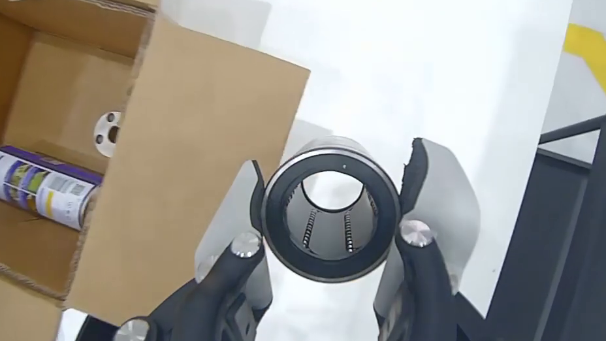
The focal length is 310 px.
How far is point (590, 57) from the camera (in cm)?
98.4
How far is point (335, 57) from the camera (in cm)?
37.0
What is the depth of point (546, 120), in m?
0.988
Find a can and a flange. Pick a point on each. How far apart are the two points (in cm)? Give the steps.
Can: pixel (38, 185), depth ≈ 32.3 cm
Flange: pixel (106, 134), depth ≈ 36.1 cm
Difference across the image ≈ 7.9 cm
Depth difference = 36.1 - 32.3 = 3.8 cm
Total distance = sqrt(difference across the image^2 + depth difference^2) = sqrt(7.9^2 + 3.8^2) = 8.8 cm
